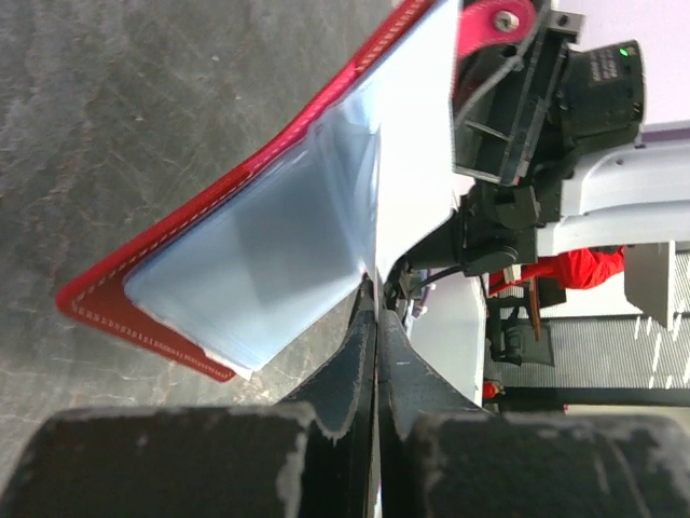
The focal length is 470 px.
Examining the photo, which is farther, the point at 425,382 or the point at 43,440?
the point at 425,382

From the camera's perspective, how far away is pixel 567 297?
145.43 inches

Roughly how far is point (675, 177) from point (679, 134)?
3.3 cm

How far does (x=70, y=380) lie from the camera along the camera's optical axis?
171 mm

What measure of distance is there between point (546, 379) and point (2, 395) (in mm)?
4249

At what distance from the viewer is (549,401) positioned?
3835mm

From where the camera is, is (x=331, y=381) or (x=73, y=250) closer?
(x=331, y=381)

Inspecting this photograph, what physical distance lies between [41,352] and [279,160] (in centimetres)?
10.6

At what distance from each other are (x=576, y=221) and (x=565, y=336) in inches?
152.55

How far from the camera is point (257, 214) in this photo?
0.14 m

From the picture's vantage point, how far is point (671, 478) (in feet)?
0.09

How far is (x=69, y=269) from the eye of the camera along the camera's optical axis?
0.17 metres

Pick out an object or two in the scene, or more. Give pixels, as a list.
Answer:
- pale blue card [263,254]

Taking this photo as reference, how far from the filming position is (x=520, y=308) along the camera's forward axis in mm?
3698

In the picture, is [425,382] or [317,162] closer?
[425,382]

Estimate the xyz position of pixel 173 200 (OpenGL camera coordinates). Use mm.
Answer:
(-79, 27, -222)

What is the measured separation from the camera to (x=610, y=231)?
395mm

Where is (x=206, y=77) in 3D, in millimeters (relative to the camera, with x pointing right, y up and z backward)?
(-72, 95, -250)
